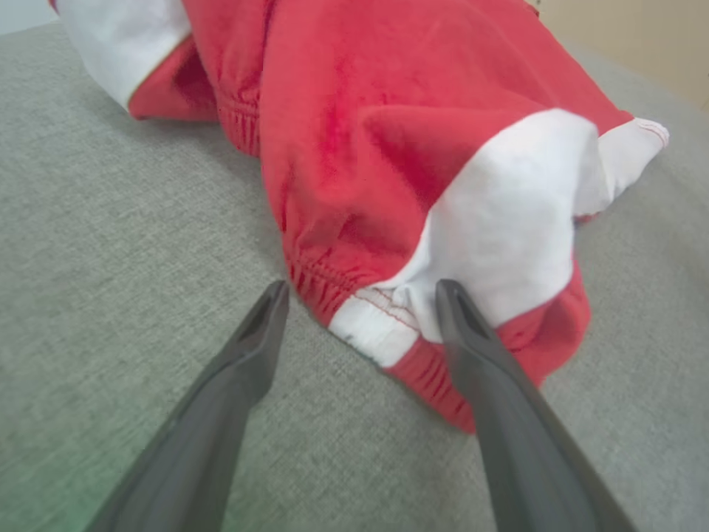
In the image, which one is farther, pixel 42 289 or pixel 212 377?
pixel 42 289

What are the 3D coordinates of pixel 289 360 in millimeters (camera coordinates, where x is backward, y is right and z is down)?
(-103, -19, 27)

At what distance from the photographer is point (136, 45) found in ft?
0.394

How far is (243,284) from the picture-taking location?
4.53 inches

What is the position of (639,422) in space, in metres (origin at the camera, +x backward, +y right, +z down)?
(-0.119, 0.100, 0.055)

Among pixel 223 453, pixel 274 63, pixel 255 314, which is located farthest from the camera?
pixel 274 63

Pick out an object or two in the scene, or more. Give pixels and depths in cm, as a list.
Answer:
- garment [364,148]: 10.4 cm

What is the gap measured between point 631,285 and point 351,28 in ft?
0.525

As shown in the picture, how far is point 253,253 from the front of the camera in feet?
0.405

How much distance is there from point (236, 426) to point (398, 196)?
0.237 ft

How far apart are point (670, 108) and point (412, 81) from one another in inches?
14.37

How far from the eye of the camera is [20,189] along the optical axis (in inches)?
4.85

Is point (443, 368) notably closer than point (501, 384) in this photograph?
No

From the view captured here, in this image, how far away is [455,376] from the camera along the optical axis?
0.288 ft

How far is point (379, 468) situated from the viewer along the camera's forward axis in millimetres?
91

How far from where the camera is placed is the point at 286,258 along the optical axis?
0.116 m

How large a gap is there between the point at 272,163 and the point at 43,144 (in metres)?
0.103

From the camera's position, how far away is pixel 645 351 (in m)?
0.139
